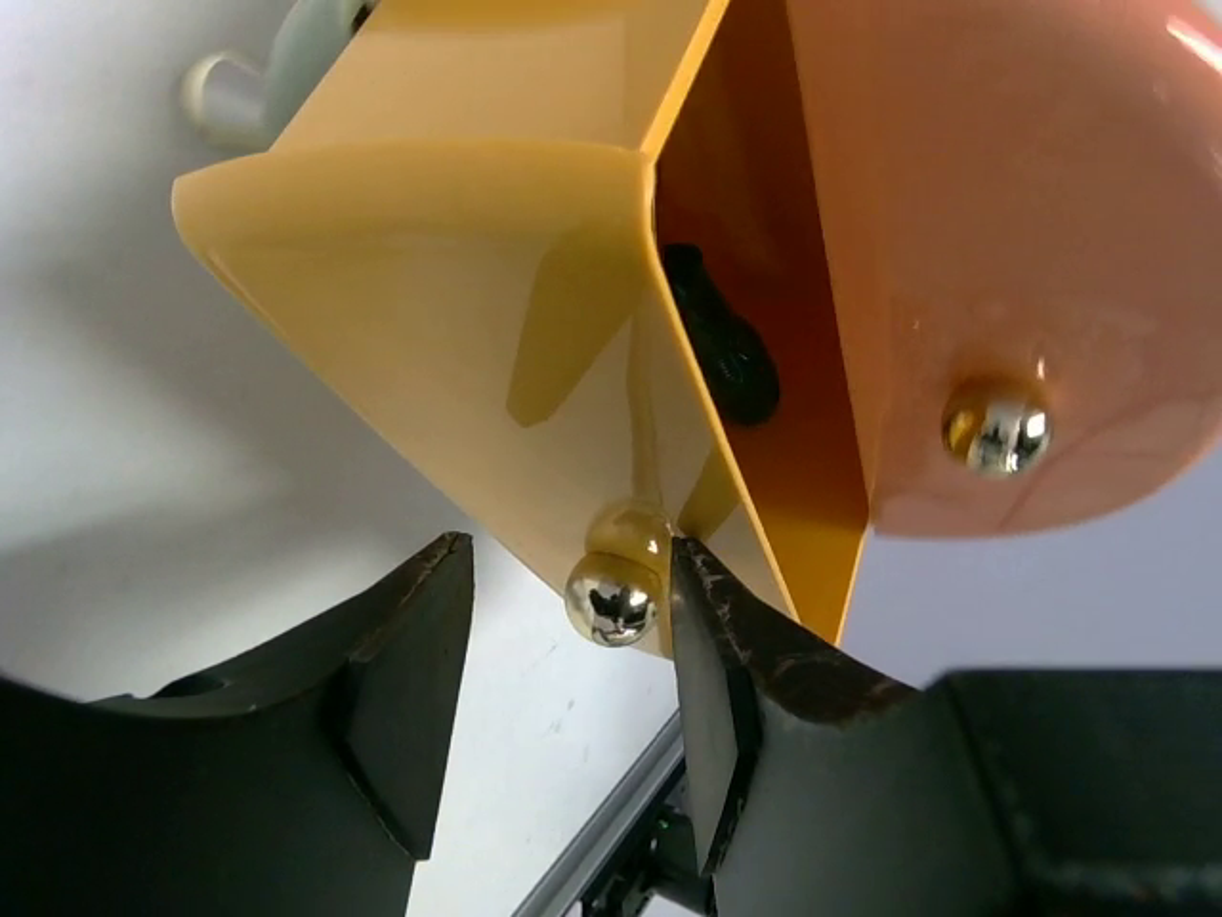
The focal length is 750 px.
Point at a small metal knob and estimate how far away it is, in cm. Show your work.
Pixel: (995, 430)
Edges: (997, 390), (997, 476)
Apparent span = 476 − 390 = 86 px
Actual span ≈ 2.0 cm
Distance = focal length × actual span / apparent span = 750 × 2.0 / 86 = 17.4 cm
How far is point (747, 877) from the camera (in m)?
0.080
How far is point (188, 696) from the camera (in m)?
0.070
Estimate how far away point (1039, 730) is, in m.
0.033
